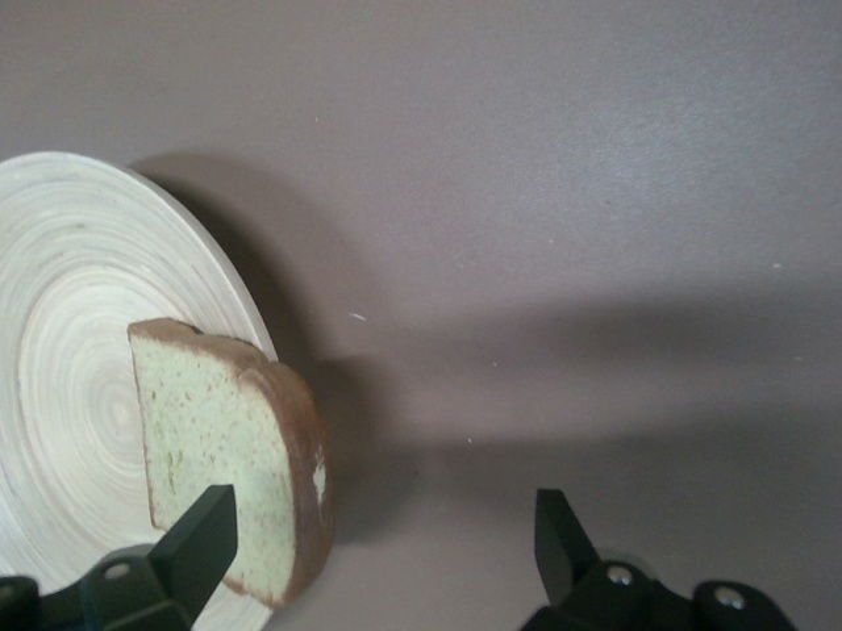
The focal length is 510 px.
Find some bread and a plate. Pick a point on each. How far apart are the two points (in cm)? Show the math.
Bread: pixel (229, 414), depth ≈ 21.6 cm
Plate: pixel (103, 253), depth ≈ 28.6 cm
Gap in the image plane ≈ 12.6 cm
Depth gap = 28.6 - 21.6 = 7.0 cm
Straight-line distance = √(gap in the image plane² + depth gap²) = √(12.6² + 7.0²) = 14.4 cm
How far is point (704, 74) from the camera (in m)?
0.182
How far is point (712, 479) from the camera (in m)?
0.199
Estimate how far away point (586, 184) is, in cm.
20.3
